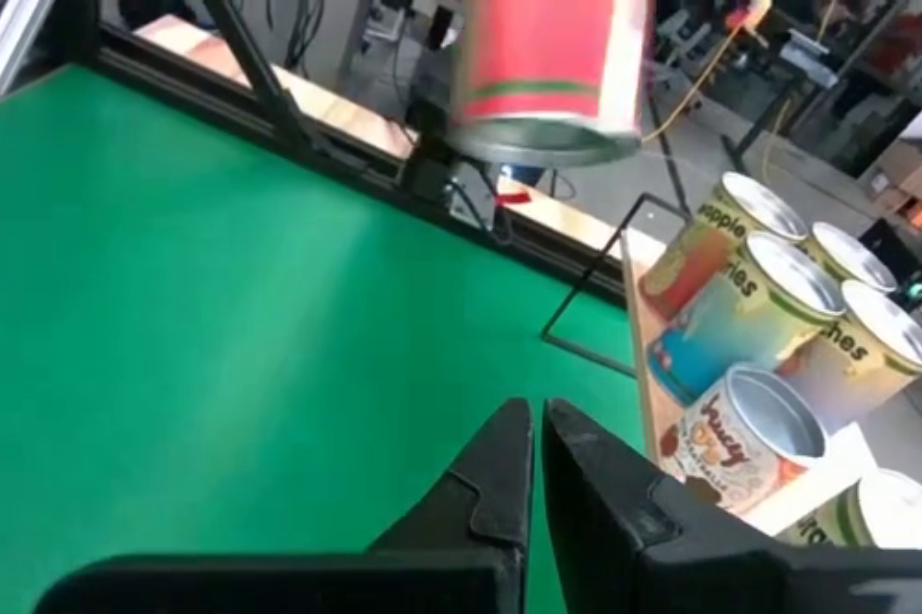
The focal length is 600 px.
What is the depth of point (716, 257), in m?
0.398
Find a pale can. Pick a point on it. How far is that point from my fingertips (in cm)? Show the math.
Where the fingertips would meet: pixel (543, 437), depth ~ 10.9 cm
Pale can: pixel (766, 305), depth ~ 32.4 cm
Ahead = object depth - fingertip depth = 32.4 - 10.9 = 21.5 cm
Right of the fingertips ~ 14.2 cm
Down from the fingertips ~ -3.5 cm
Straight-line distance = sqrt(ahead**2 + right**2 + down**2) = sqrt(21.5**2 + 14.2**2 + (-3.5)**2) = 26.0 cm
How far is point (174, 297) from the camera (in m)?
0.454
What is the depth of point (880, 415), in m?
2.714
